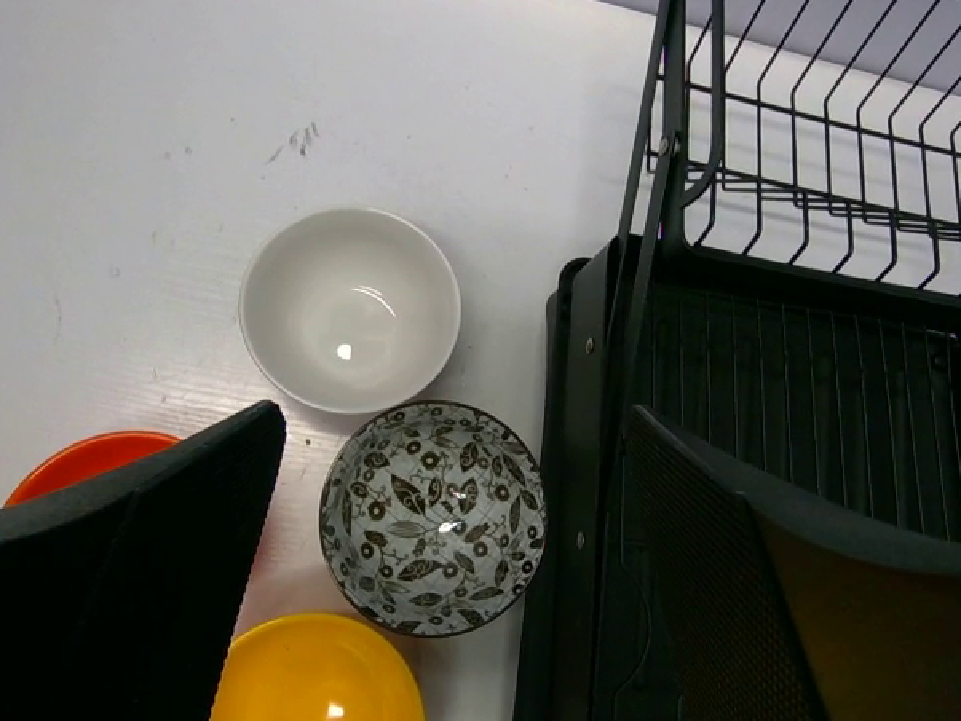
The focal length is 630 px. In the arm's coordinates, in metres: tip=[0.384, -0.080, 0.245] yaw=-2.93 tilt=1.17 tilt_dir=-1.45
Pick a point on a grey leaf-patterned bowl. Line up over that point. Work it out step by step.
Grey leaf-patterned bowl: at (431, 506)
Going straight down, the gripper lands at: (381, 476)
Offset right in the image ≈ 0.030 m
Offset up in the image ≈ -0.016 m
Image right, in the arm's axes = (cos(yaw), sin(yaw)) = (cos(-2.93), sin(-2.93)) = (-0.978, -0.210)
Image up, in the arm's axes = (-sin(yaw), cos(yaw)) = (0.210, -0.978)
Move = offset right × image right + offset up × image up = 0.030 × (-0.978, -0.210) + (-0.016) × (0.210, -0.978) = (-0.033, 0.009) m
New position = tip + move = (0.384, -0.080) + (-0.033, 0.009) = (0.351, -0.071) m
Distance to move = √((-0.033)² + 0.009²) = 0.034 m
Already lined up (within 0.02 m)? 0.034 ≥ 0.02, so no
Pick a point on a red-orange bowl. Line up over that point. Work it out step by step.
Red-orange bowl: at (93, 457)
Going straight down, the gripper lands at: (381, 476)
Offset right in the image ≈ -0.140 m
Offset up in the image ≈ 0.001 m
Image right, in the arm's axes = (cos(yaw), sin(yaw)) = (cos(-2.93), sin(-2.93)) = (-0.978, -0.210)
Image up, in the arm's axes = (-sin(yaw), cos(yaw)) = (0.210, -0.978)
Move = offset right × image right + offset up × image up = -0.140 × (-0.978, -0.210) + 0.001 × (0.210, -0.978) = (0.137, 0.028) m
New position = tip + move = (0.384, -0.080) + (0.137, 0.028) = (0.521, -0.052) m
Distance to move = √(0.137² + 0.028²) = 0.140 m
Already lined up (within 0.02 m)? 0.140 ≥ 0.02, so no
